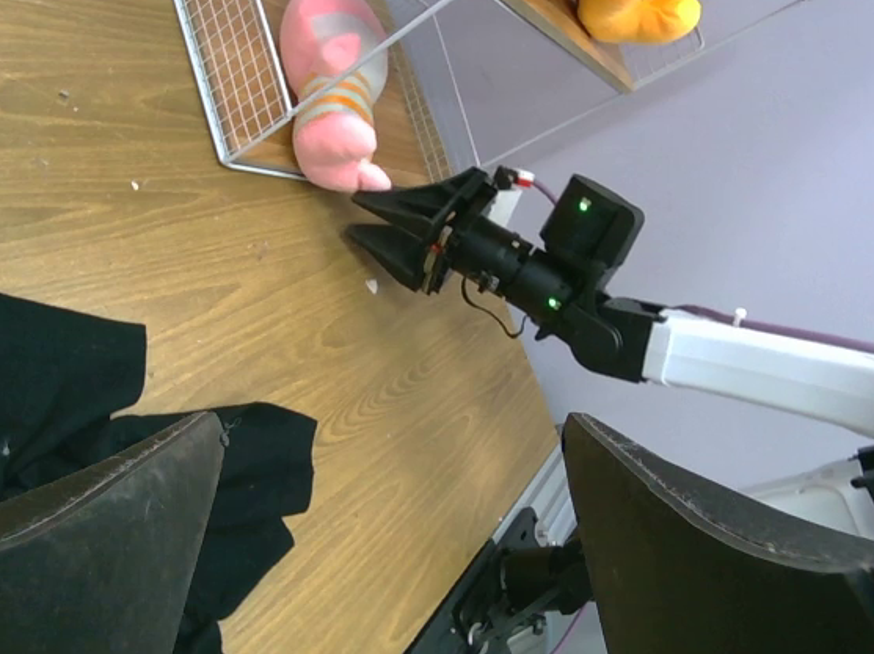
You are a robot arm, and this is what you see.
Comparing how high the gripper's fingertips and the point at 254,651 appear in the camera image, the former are higher.
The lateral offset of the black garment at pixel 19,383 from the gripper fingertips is 7.9 inches to the left.
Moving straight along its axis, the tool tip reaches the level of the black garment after 4.3 inches.
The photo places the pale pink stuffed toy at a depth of 19.5 inches.
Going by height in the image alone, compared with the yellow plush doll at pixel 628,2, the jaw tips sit lower.
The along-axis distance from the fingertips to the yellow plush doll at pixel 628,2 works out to 15.8 inches.
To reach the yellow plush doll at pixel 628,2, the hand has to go right.
